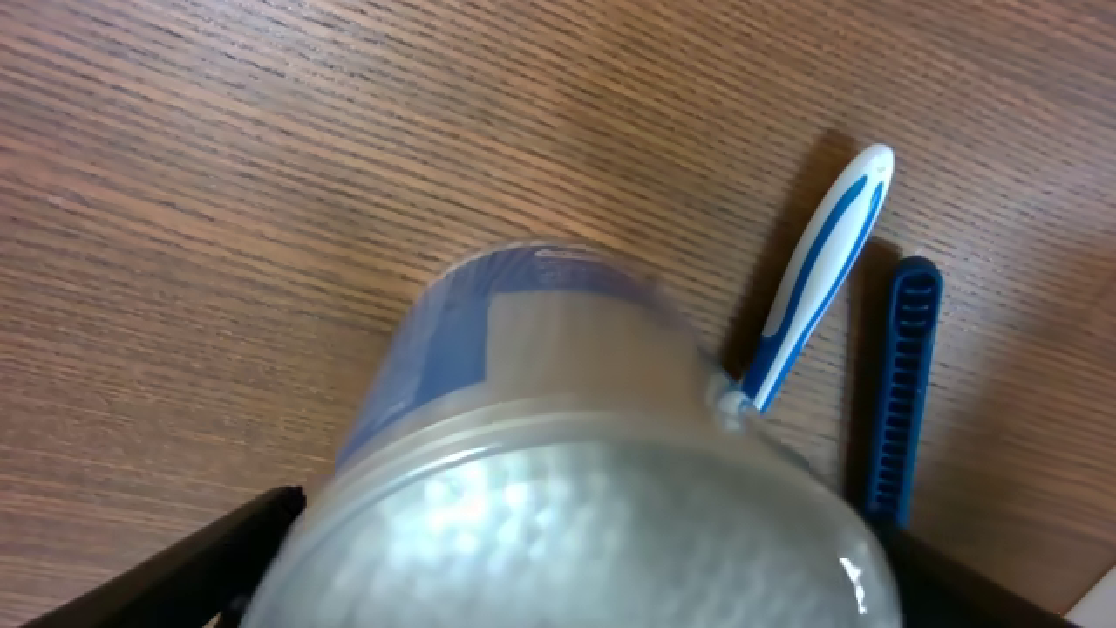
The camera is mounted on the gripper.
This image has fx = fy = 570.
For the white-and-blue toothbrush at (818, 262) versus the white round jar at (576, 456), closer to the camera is the white round jar.
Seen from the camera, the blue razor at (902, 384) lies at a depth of 0.146 m.
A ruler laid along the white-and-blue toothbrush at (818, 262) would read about 0.066 m.
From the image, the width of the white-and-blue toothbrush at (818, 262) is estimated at 0.013 m.
